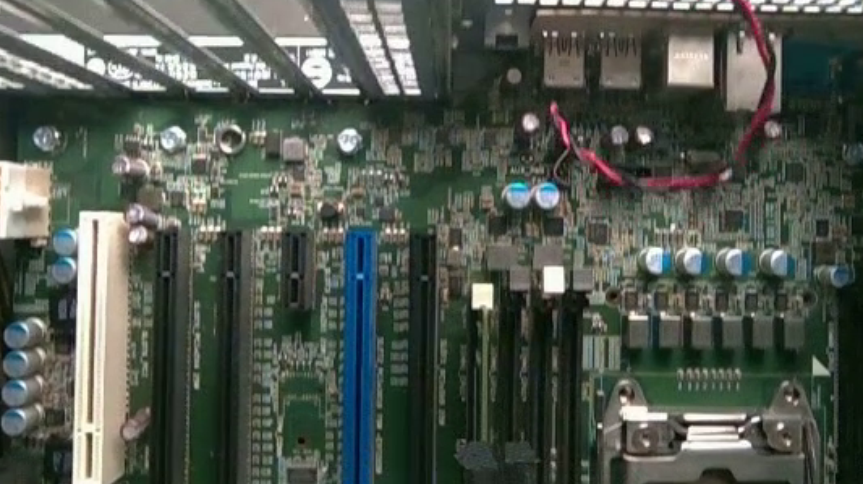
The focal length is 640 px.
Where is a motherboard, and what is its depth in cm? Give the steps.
Position in the image: (345, 293)
Endpoints: (10, 351), (835, 321)
Apparent span = sqrt((835 - 10)**2 + (351 - 321)**2) = 826 px
Actual span ~ 27.3 cm
Distance = focal length * actual span / apparent span = 640 * 27.3 / 826 = 21.2 cm
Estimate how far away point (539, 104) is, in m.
0.216
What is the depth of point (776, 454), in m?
0.210
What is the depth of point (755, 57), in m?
0.188
